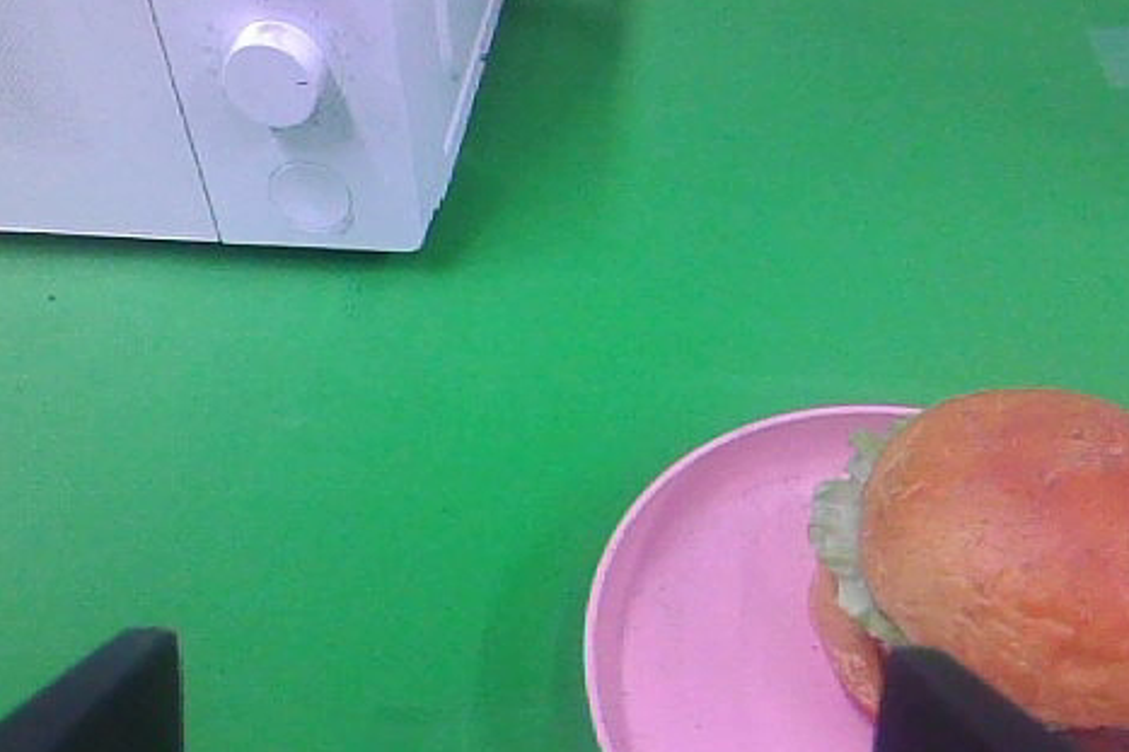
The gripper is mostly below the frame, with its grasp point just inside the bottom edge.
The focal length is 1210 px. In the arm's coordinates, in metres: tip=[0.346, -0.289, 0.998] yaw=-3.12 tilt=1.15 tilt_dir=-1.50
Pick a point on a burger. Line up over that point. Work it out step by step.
Burger: at (1048, 552)
Spot straight below the gripper: below the picture
Gap right in the picture: about 0.117 m
Gap up in the picture: about 0.124 m
Picture right, in the arm's axes = (cos(yaw), sin(yaw)) = (cos(-3.12), sin(-3.12)) = (-1.000, -0.022)
Picture up, in the arm's axes = (-sin(yaw), cos(yaw)) = (0.022, -1.000)
Move = gap right * picture right + gap up * picture up = 0.117 * (-1.000, -0.022) + 0.124 * (0.022, -1.000) = (-0.114, -0.127) m
Goal = tip + move = (0.346, -0.289) + (-0.114, -0.127) = (0.232, -0.416) m
Length of the move = sqrt((-0.114)^2 + (-0.127)^2) = 0.171 m
Already lined up (within 0.02 m)? 0.171 >= 0.02, so no
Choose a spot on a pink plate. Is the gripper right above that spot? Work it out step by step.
Pink plate: at (721, 673)
Spot straight below the gripper: below the picture
Gap right in the picture: about 0.041 m
Gap up in the picture: about 0.153 m
Picture right, in the arm's axes = (cos(yaw), sin(yaw)) = (cos(-3.12), sin(-3.12)) = (-1.000, -0.022)
Picture up, in the arm's axes = (-sin(yaw), cos(yaw)) = (0.022, -1.000)
Move = gap right * picture right + gap up * picture up = 0.041 * (-1.000, -0.022) + 0.153 * (0.022, -1.000) = (-0.038, -0.154) m
Goal = tip + move = (0.346, -0.289) + (-0.038, -0.154) = (0.308, -0.443) m
Length of the move = sqrt((-0.038)^2 + (-0.154)^2) = 0.159 m
Lined up (within 0.02 m)? 0.159 >= 0.02, so no
